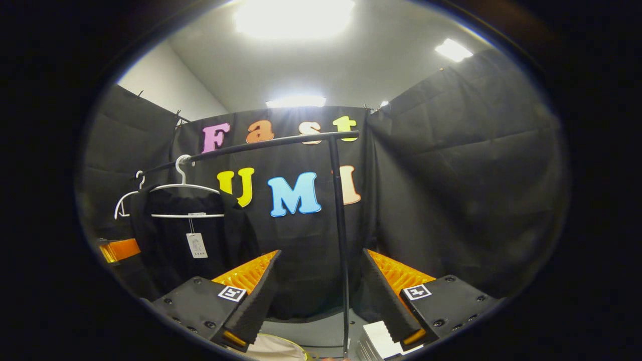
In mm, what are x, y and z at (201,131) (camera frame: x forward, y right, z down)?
(1029, -1062, -531)

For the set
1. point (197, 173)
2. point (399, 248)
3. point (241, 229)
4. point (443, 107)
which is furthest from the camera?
point (197, 173)

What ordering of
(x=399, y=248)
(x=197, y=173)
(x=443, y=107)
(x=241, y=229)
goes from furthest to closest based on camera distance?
1. (x=197, y=173)
2. (x=399, y=248)
3. (x=443, y=107)
4. (x=241, y=229)

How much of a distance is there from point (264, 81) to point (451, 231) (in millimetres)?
3406

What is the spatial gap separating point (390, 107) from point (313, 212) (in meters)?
1.00

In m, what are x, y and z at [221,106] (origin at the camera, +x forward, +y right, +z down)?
(2.709, -2.332, -2.031)

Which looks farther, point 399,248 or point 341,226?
point 399,248

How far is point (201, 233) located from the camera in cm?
33.1

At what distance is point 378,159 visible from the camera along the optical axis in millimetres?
1046

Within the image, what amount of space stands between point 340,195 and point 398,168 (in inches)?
27.41

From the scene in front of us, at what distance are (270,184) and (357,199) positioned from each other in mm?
580

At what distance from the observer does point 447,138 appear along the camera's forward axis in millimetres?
530

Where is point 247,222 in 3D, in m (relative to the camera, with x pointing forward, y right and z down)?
(0.435, -0.230, 0.130)

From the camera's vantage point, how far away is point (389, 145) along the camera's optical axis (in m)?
0.95

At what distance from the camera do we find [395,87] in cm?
222.3

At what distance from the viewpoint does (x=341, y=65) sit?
6.156 ft

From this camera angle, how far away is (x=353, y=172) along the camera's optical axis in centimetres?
106.4

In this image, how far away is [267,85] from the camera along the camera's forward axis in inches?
93.59

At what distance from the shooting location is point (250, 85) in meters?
2.30

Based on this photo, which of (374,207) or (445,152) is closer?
(445,152)

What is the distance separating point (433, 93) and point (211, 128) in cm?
162.1

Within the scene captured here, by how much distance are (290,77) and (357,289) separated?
337.6cm
